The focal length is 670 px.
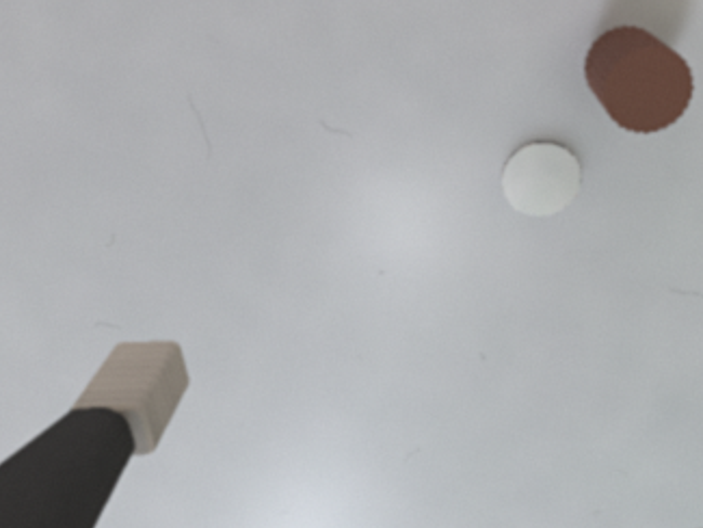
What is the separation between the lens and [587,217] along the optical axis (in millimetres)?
186

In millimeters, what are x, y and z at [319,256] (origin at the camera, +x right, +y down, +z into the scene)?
(-8, -3, 204)

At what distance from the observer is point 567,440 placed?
0.230 metres

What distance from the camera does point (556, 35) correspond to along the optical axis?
6.33 inches

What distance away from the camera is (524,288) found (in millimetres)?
201

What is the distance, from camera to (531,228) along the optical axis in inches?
7.50

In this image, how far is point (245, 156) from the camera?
19.0 centimetres

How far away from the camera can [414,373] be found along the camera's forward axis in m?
0.223

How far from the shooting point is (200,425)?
244 millimetres
